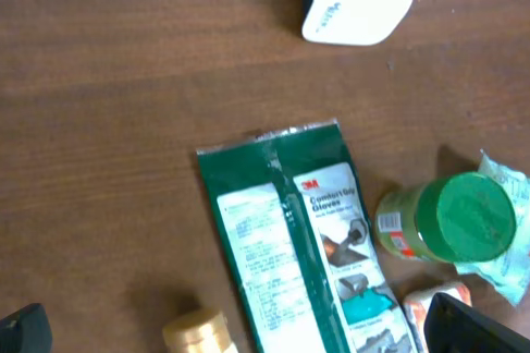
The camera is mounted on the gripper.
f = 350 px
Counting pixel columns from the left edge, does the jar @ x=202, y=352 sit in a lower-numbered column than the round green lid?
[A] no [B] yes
[B] yes
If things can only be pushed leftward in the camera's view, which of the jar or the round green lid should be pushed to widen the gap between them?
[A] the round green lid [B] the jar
[B] the jar
